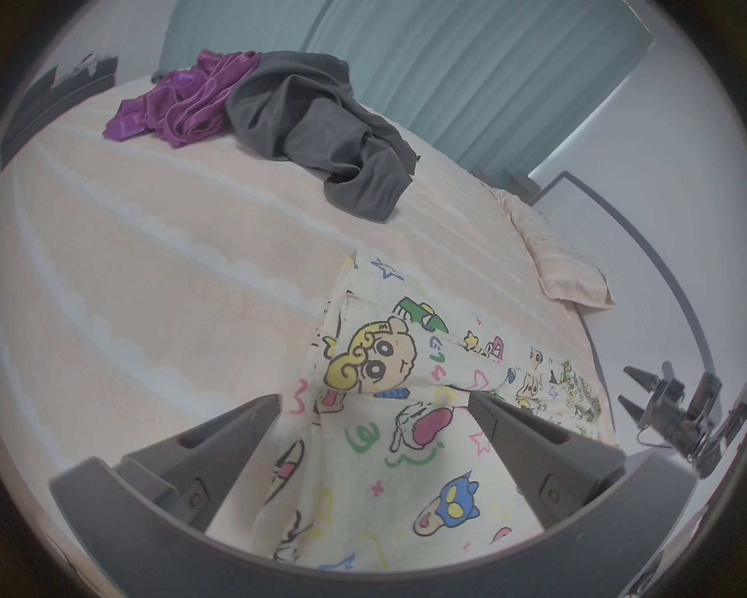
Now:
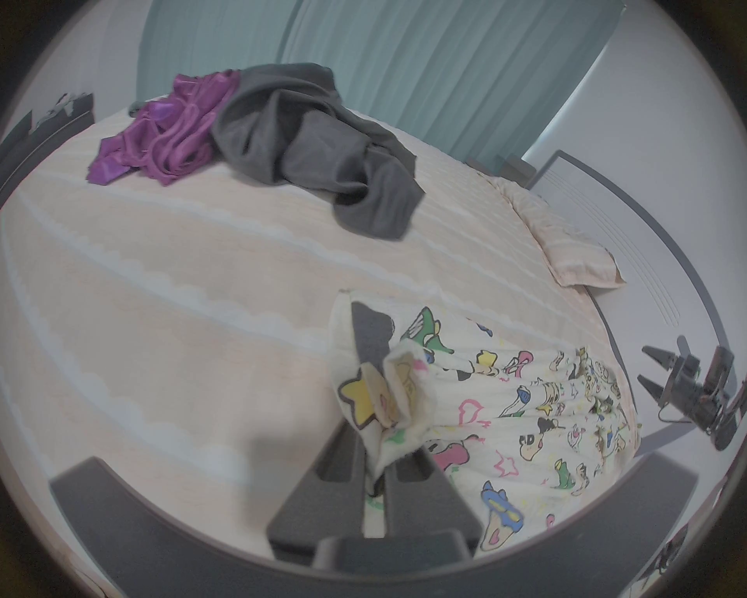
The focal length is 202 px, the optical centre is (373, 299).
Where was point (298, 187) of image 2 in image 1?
[297, 165]
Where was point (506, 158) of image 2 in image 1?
[513, 173]
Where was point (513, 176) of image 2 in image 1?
[517, 191]
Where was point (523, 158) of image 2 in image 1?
[529, 175]
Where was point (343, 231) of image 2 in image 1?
[330, 206]
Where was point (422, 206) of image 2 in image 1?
[413, 198]
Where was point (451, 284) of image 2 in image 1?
[429, 269]
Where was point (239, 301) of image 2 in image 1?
[221, 247]
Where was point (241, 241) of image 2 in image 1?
[233, 200]
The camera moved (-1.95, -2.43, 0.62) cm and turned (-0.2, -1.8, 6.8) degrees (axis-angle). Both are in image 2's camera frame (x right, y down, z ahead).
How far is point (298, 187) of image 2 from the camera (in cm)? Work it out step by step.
Same point in image 1: (297, 165)
Lens distortion: too large to triangulate
Depth ≈ 19.7 cm
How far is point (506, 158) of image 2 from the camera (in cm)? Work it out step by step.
Same point in image 1: (513, 173)
Lens distortion: too large to triangulate
Depth ≈ 117.0 cm
